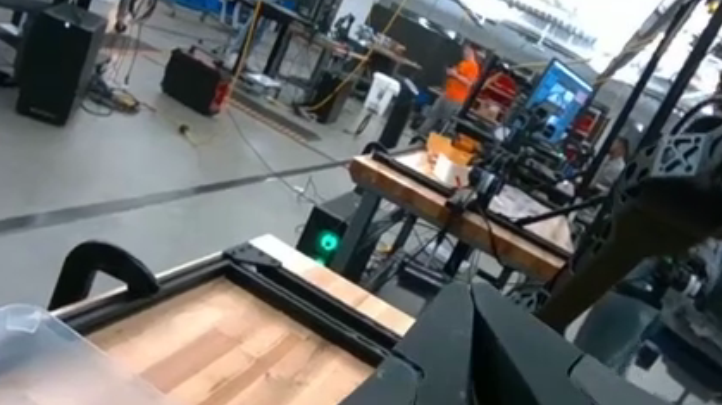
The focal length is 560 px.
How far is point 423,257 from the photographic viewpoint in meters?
2.875

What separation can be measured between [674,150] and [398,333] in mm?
451

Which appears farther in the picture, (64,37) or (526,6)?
(526,6)

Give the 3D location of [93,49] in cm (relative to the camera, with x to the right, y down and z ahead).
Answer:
(-151.7, -87.9, 338.9)

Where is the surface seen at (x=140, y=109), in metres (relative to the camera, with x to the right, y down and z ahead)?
(-1.587, -0.676, 4.267)

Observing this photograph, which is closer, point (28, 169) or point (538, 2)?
point (28, 169)

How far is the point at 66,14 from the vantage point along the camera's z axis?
3.390 m

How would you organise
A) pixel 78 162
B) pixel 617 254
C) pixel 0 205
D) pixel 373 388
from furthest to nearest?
pixel 78 162
pixel 0 205
pixel 617 254
pixel 373 388

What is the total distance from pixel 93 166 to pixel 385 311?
268.3 cm

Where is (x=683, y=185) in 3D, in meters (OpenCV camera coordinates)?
(0.245, -0.013, 0.399)

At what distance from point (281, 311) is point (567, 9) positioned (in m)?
5.089

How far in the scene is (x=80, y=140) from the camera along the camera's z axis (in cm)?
331.8

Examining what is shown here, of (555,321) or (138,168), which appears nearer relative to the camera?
(555,321)

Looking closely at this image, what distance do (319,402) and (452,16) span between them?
17.243 feet

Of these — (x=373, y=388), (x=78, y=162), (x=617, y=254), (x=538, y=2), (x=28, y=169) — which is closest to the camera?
(x=373, y=388)

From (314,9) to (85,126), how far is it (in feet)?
9.043

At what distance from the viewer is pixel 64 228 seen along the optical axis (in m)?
2.428

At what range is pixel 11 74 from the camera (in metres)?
3.615

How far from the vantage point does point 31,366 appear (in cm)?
46.4

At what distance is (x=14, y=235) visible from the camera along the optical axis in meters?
2.244

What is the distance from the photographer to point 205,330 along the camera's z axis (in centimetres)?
62.7

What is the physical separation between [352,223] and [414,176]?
0.311 meters

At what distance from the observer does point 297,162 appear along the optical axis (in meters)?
4.656
